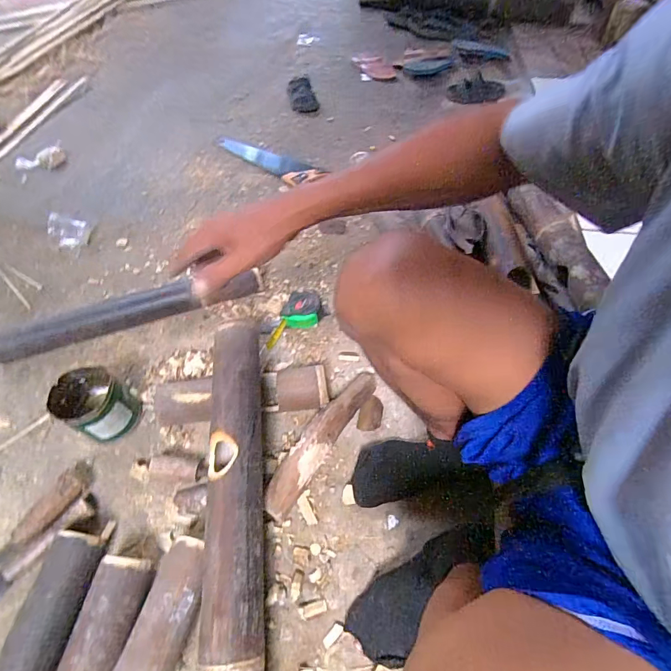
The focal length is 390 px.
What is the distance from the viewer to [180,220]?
1009 millimetres

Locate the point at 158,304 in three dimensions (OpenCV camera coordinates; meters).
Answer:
(-0.365, -0.063, 0.806)

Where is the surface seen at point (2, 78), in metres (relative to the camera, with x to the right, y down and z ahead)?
(-1.041, -0.804, 1.220)

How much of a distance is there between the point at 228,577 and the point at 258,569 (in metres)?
0.04

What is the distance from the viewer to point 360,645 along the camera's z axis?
54.1 centimetres

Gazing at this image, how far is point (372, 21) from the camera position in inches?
61.56

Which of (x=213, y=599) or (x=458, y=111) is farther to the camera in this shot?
(x=458, y=111)

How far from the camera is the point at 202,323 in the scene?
0.84m

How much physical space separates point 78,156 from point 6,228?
29.1 cm

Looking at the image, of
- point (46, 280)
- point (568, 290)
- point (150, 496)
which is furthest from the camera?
point (46, 280)

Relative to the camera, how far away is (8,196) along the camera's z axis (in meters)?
1.08

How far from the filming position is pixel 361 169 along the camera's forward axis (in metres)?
1.10

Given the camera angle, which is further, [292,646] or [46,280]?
[46,280]

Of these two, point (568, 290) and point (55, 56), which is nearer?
point (568, 290)

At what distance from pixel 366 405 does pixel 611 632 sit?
491 millimetres

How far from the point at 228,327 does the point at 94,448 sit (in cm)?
31.8

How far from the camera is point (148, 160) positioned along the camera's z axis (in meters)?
1.15

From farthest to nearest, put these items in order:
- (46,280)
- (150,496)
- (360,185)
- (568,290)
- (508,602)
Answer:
1. (360,185)
2. (46,280)
3. (568,290)
4. (150,496)
5. (508,602)

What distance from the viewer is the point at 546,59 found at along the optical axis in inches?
50.60

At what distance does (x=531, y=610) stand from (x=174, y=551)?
46.6cm

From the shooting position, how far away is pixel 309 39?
1550 mm

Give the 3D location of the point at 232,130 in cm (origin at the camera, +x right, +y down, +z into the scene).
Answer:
(-32.6, -64.7, 123.5)

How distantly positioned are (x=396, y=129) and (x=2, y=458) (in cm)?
129.9
